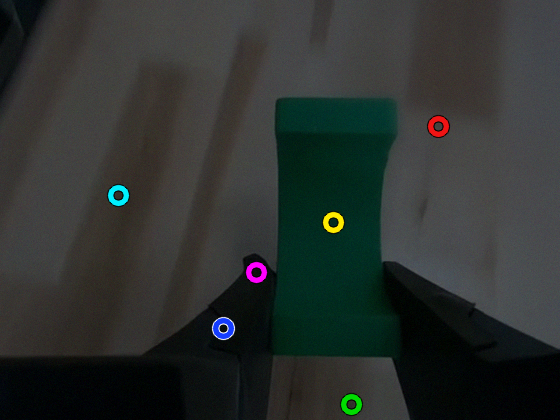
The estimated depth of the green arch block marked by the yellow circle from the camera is 9.5 centimeters.
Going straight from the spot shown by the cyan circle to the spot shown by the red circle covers 14.9 centimeters.
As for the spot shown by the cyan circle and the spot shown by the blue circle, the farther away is the spot shown by the cyan circle.
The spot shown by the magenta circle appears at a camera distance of 9.6 centimeters.
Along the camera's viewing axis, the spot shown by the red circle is 17.7 centimeters out.
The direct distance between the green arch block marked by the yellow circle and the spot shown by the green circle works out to 8.6 centimeters.
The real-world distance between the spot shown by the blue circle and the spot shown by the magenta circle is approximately 3.0 centimeters.
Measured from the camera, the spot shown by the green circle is 14.2 centimeters away.
